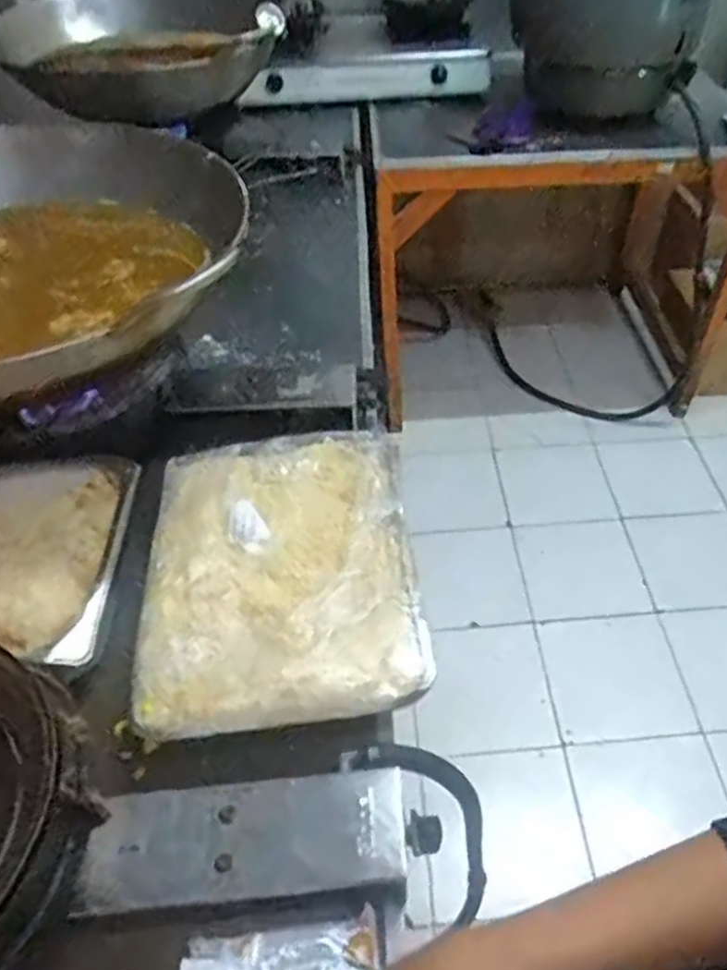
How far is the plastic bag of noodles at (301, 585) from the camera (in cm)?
76.0
